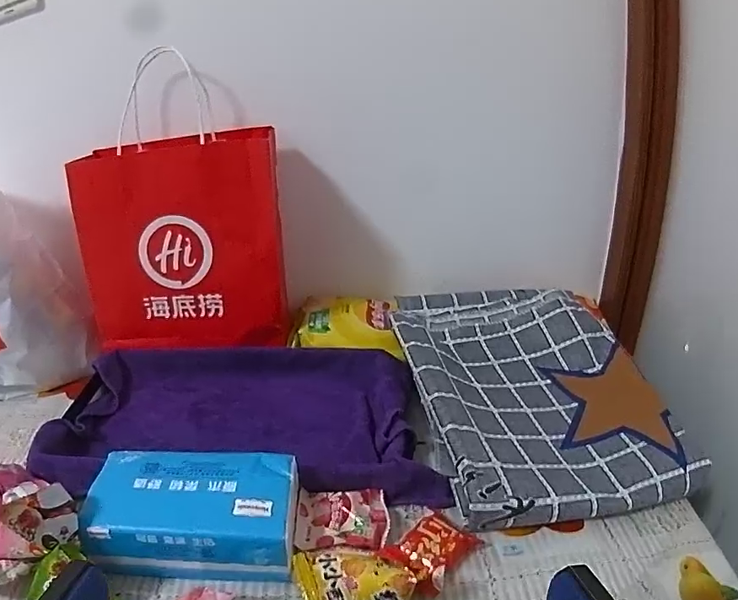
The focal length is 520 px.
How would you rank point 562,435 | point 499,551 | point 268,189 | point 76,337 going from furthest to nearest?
point 76,337 → point 268,189 → point 562,435 → point 499,551

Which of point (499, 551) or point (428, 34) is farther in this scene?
point (428, 34)

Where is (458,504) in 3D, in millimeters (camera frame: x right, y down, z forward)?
(75, 162, 394)

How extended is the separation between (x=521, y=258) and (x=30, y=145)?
0.68 meters

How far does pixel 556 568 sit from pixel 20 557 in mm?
403

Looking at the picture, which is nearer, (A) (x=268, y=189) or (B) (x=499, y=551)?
(B) (x=499, y=551)

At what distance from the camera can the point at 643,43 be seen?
1.818 ft

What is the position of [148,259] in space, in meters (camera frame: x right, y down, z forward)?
(-0.239, -0.053, 0.536)

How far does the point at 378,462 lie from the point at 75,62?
0.59m

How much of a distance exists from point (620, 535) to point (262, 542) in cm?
29.3

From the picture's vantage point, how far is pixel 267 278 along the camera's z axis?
554 millimetres

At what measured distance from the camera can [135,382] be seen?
1.831ft

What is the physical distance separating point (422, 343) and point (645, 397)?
247mm

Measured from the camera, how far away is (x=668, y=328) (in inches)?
24.51

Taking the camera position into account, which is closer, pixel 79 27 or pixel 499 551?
pixel 499 551

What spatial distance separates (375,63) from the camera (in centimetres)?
58.6

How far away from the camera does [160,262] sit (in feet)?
1.77

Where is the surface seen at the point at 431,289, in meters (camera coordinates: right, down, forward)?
(0.085, -0.015, 0.712)

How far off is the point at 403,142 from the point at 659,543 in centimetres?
51.8

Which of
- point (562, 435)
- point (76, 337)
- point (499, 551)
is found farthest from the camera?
point (76, 337)

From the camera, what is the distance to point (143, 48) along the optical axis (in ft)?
1.77

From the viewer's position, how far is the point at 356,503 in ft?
1.21

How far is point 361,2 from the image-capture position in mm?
551
